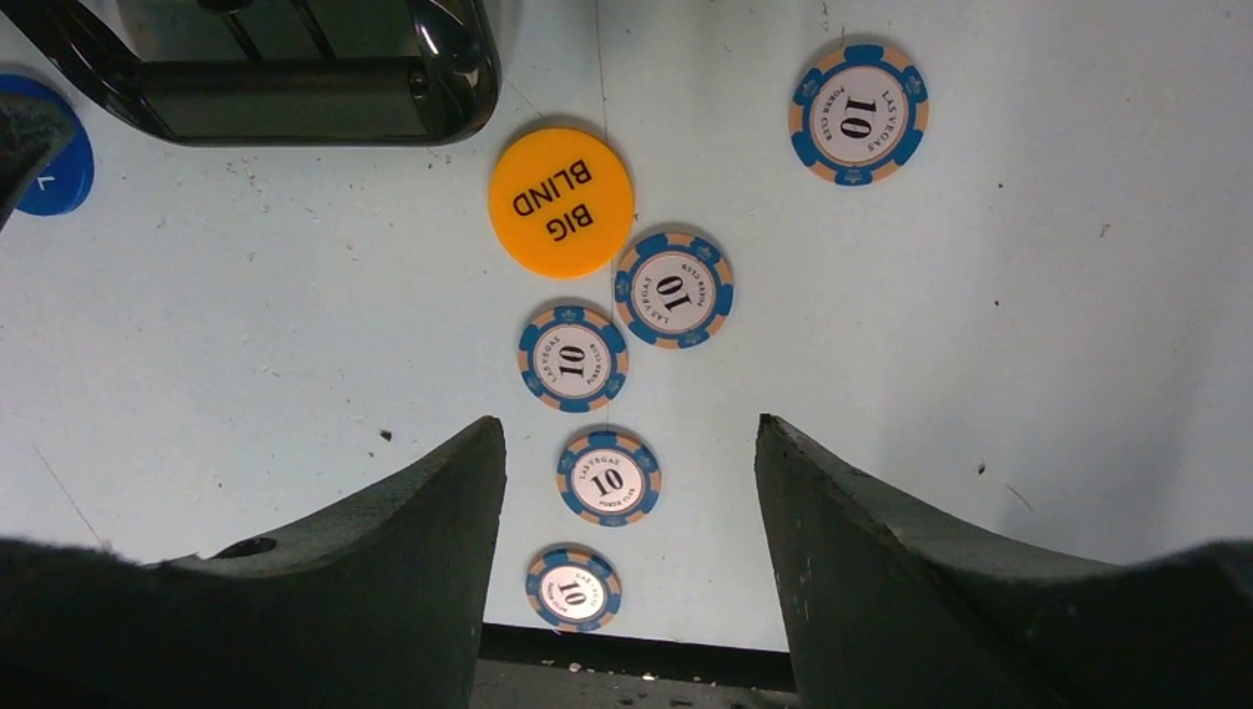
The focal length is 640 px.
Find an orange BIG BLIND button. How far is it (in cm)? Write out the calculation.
Position in the image: (563, 195)
Endpoints: (561, 129), (561, 276)
Size in pixels = 276 - 129 = 147 px
Physical size: about 4.7 cm
Depth = focal length * physical size / size in pixels = 640 * 4.7 / 147 = 20.5 cm
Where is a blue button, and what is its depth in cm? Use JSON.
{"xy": [58, 191], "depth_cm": 23.3}
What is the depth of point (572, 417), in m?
0.24
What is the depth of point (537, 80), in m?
0.20
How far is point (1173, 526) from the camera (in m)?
0.22
